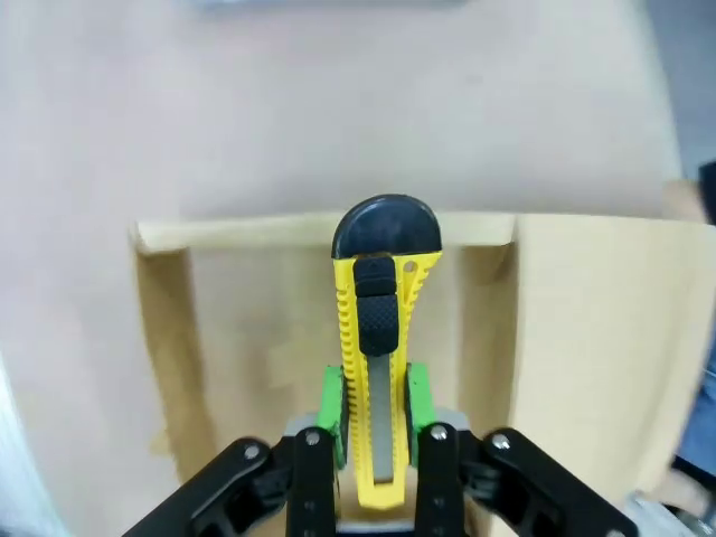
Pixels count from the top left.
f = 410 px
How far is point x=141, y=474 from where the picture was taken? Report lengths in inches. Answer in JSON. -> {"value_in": 10.8}
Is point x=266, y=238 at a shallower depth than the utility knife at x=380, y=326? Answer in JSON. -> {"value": false}
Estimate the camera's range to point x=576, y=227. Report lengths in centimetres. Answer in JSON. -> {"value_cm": 18.9}
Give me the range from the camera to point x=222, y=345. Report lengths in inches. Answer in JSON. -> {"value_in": 10.5}
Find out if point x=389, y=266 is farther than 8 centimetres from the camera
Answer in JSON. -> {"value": true}
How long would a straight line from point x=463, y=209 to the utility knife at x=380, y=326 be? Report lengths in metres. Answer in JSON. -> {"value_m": 0.171}
